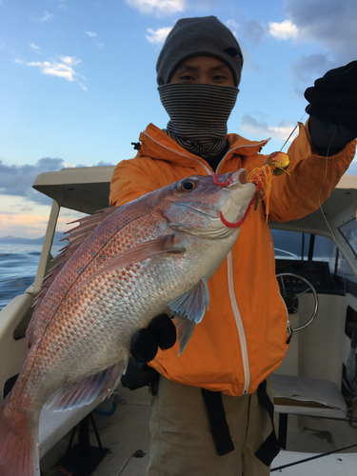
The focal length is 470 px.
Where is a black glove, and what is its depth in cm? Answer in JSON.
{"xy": [148, 353], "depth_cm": 81.6}
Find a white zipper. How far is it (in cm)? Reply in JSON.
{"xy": [229, 268], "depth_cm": 98.6}
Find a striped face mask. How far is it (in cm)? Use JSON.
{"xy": [198, 115], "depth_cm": 111.7}
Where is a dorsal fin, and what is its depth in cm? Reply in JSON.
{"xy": [66, 254], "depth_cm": 89.9}
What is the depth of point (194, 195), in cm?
85.3
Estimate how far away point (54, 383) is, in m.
0.829
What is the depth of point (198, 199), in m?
0.848
